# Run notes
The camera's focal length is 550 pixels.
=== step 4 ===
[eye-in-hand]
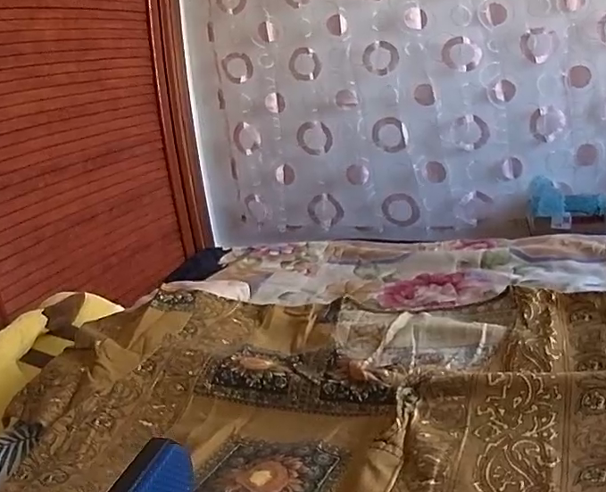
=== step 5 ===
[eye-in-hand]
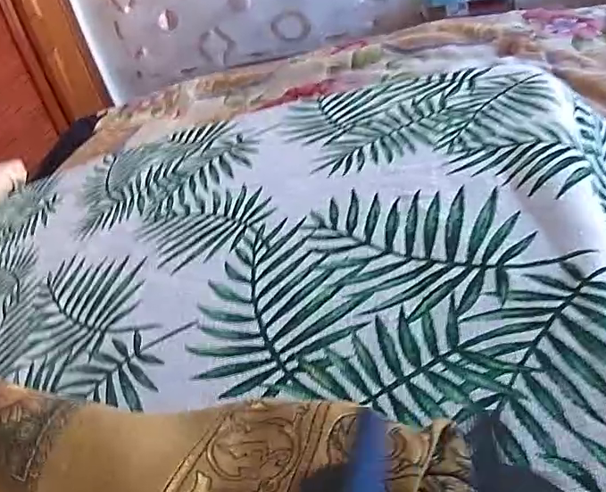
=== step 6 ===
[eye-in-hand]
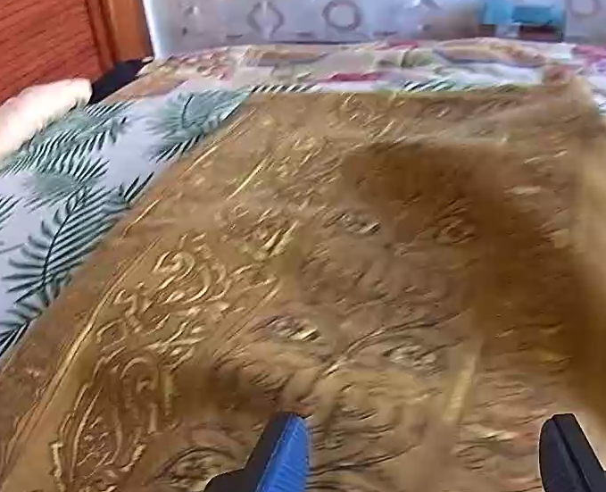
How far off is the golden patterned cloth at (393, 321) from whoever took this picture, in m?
around 0.18m

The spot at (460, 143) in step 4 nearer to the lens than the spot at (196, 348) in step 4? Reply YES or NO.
NO

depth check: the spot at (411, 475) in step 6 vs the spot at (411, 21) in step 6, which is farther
the spot at (411, 21) in step 6

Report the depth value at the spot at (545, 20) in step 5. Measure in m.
around 1.10m

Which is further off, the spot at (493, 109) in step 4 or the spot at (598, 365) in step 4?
the spot at (493, 109) in step 4

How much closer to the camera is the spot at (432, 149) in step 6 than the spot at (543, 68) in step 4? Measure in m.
1.59m

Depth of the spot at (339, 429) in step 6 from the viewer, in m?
around 0.15m

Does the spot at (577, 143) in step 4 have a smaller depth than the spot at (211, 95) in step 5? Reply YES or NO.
NO

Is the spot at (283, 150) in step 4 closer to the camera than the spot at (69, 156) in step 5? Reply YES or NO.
NO

